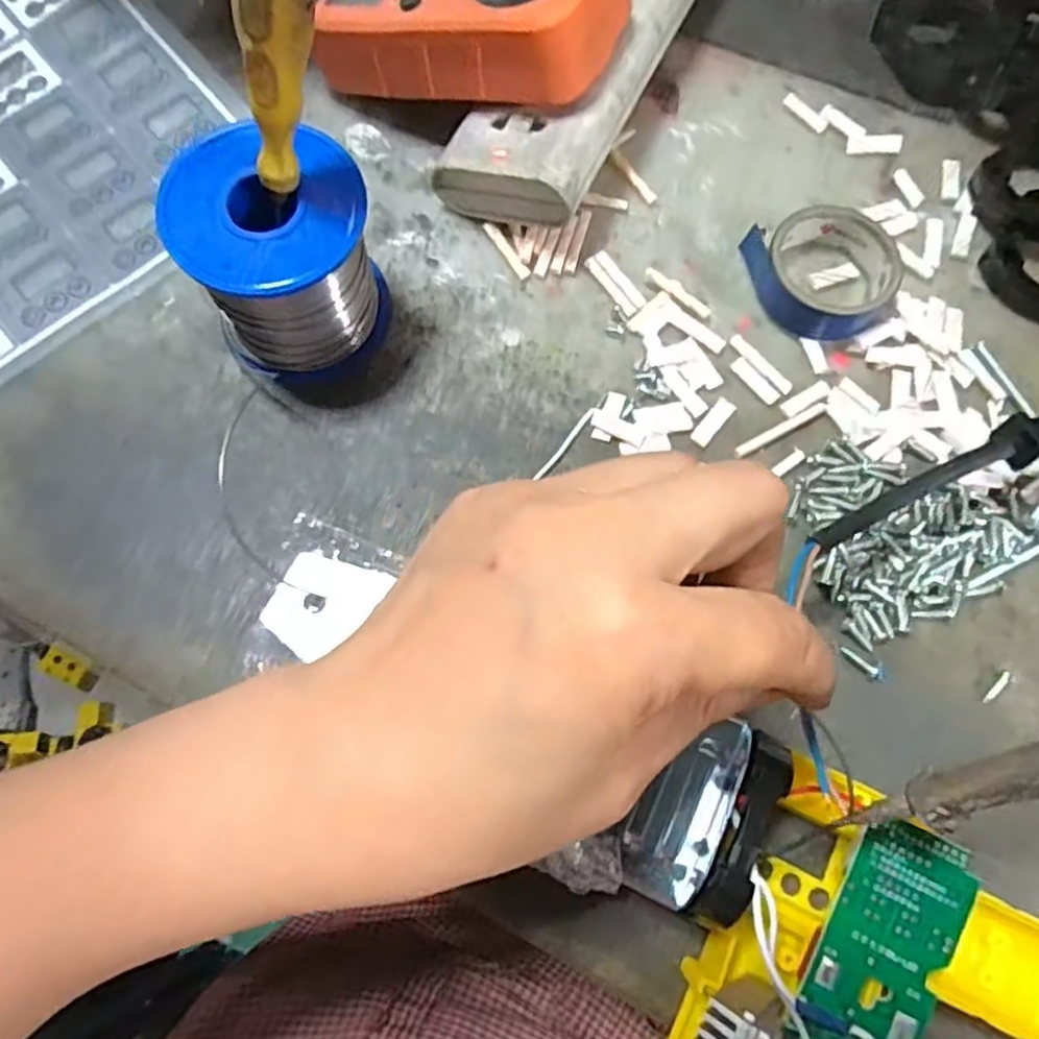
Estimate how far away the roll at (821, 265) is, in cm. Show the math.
Endpoints: (744, 263), (903, 264)
Real span ≈ 6.5 cm
Span in pixels = √((903 − 744)² + (264 − 263)²) = 159 px
Focal length ≈ 720 px
Distance = focal length × real span / span in pixels = 720 × 6.5 / 159 = 29.4 cm
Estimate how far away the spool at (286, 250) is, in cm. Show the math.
Endpoints: (301, 125), (301, 380)
Real span ≈ 9.2 cm
Span in pixels = 380 − 125 = 255 px
Distance = focal length × real span / span in pixels = 720 × 9.2 / 255 = 26.0 cm
